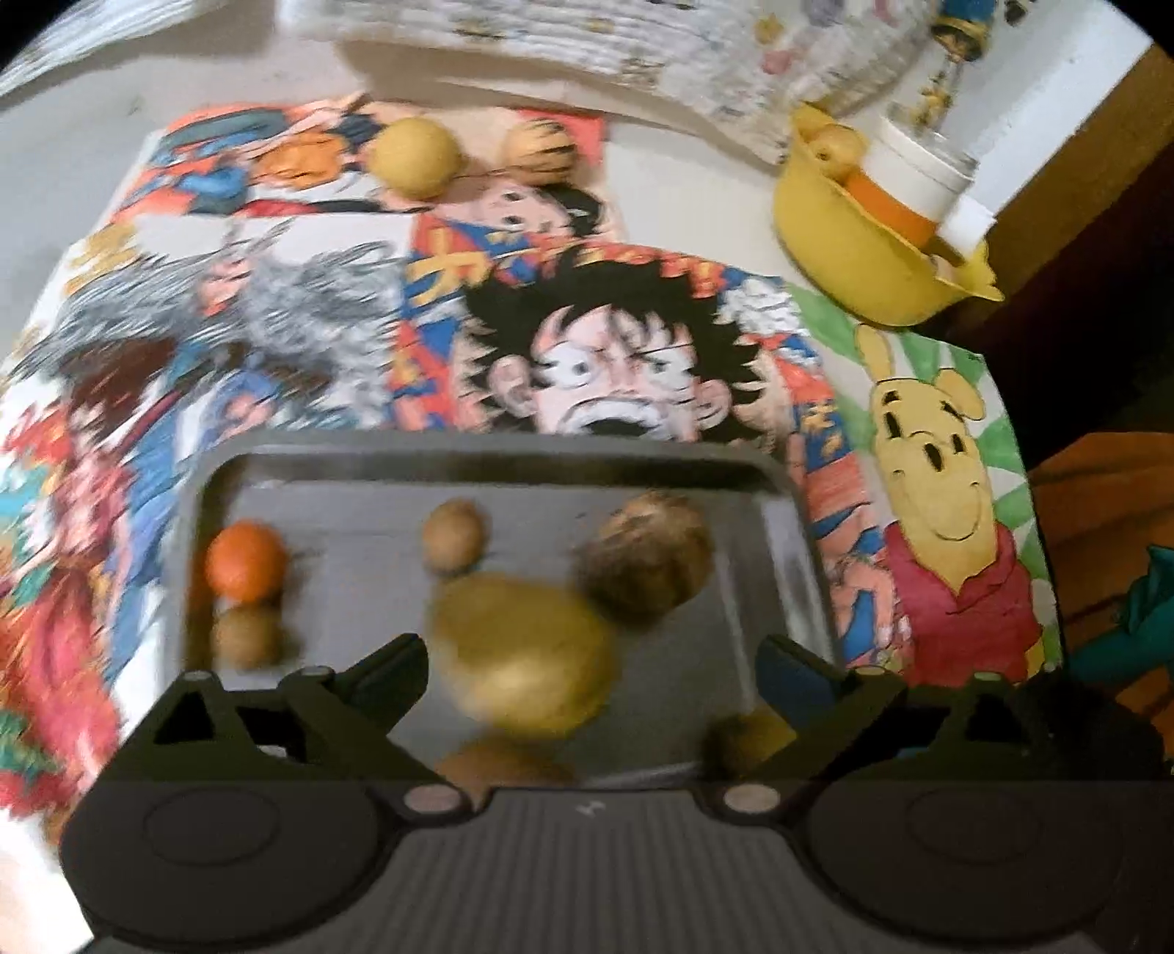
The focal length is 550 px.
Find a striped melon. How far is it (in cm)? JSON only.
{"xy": [650, 555], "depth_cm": 20.4}
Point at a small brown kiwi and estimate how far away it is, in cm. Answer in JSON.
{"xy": [453, 545], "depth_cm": 20.7}
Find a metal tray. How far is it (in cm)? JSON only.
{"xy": [507, 456], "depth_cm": 23.8}
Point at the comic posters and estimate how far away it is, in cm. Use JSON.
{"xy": [309, 309], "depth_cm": 24.3}
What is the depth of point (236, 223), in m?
0.251
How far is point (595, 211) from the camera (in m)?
0.342
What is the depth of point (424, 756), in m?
0.187
